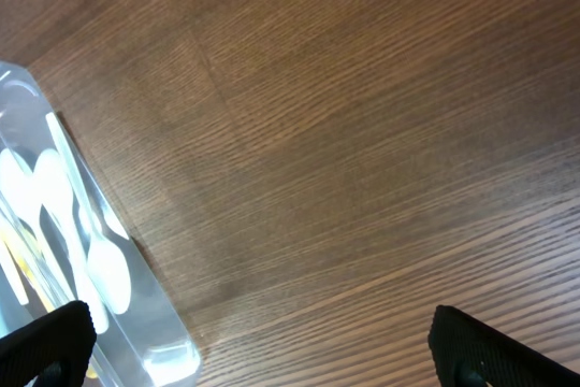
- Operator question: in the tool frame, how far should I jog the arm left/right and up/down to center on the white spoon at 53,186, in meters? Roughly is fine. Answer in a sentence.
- Aligning the claw with the white spoon at 53,186 in gripper coordinates takes 0.17 meters to the left and 0.04 meters down.
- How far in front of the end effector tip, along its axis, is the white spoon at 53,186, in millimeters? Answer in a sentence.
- The gripper's remaining advance to be level with the white spoon at 53,186 is 187 millimeters.
